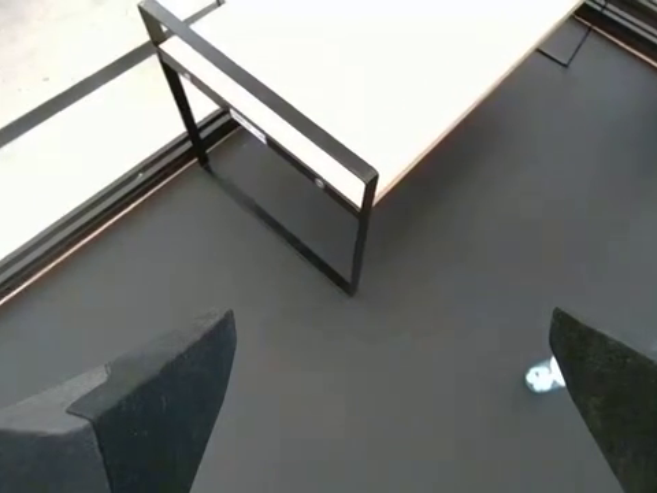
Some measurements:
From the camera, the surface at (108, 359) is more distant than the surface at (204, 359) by 28.8 cm.
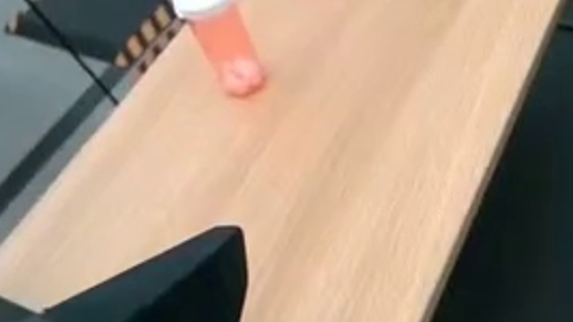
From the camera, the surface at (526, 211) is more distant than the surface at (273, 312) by 15.9 cm.
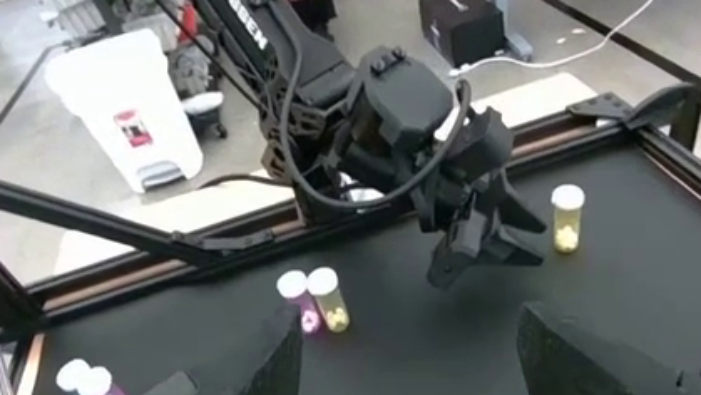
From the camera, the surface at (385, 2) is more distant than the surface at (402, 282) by 311.4 cm.
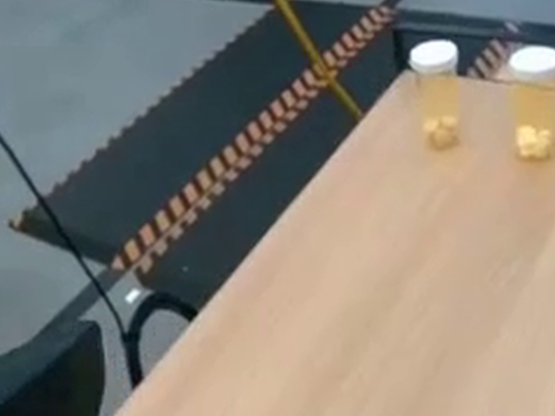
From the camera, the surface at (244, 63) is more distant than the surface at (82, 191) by 42.1 cm.
